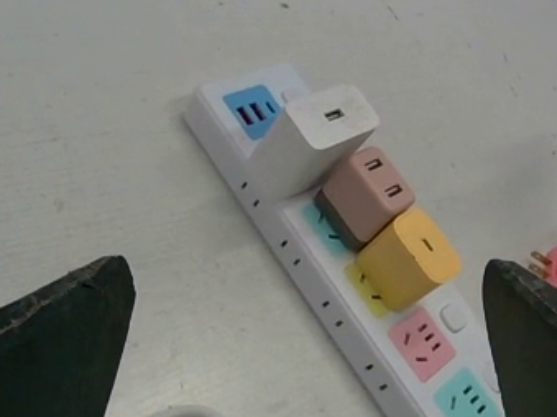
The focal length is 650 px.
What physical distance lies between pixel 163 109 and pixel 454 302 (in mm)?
213

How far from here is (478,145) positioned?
0.515m

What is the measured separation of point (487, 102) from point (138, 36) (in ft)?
0.987

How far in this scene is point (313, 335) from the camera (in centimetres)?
36.5

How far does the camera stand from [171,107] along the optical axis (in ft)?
1.336

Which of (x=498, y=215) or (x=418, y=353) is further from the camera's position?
(x=498, y=215)

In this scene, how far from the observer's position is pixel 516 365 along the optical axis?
120 mm

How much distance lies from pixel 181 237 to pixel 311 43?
8.20 inches

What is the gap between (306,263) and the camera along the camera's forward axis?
362 millimetres

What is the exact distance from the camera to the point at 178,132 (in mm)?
399

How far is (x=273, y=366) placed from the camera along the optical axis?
347mm

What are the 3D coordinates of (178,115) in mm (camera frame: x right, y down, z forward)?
(-62, -58, 406)

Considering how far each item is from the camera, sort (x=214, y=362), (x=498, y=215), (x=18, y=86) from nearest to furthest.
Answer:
1. (x=214, y=362)
2. (x=18, y=86)
3. (x=498, y=215)

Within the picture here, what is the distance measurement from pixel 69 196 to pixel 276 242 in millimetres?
115

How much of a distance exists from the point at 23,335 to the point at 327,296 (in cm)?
26.4

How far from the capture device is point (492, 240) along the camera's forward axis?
46.5 centimetres

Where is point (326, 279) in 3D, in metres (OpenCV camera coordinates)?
(0.027, 0.039, 0.354)

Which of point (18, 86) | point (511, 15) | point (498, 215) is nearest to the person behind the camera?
point (18, 86)

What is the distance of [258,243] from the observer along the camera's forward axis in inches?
15.05

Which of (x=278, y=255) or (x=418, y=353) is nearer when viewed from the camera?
(x=418, y=353)

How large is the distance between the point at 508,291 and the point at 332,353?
0.248 metres

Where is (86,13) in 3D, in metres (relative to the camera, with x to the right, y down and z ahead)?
(-0.121, -0.124, 0.417)

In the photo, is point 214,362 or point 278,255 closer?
point 214,362
